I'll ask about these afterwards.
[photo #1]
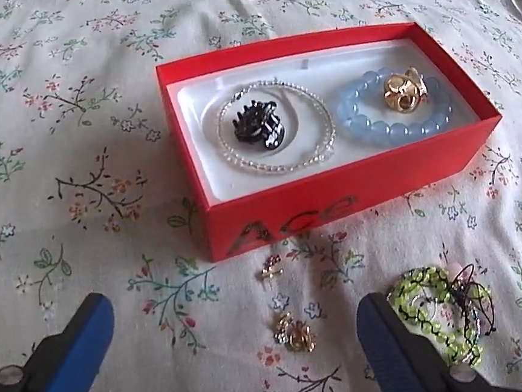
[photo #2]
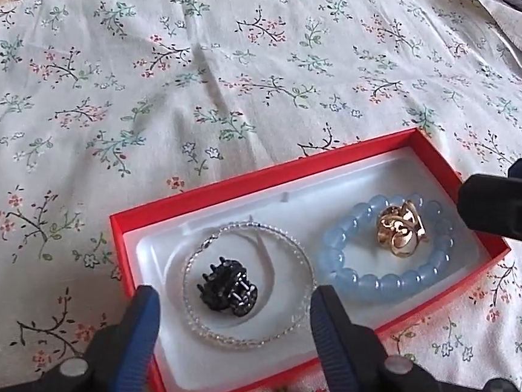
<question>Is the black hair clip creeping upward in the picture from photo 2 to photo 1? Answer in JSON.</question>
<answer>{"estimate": "yes"}</answer>
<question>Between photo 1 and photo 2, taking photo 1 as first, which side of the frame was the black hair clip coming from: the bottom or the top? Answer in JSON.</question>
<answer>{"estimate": "the top"}</answer>
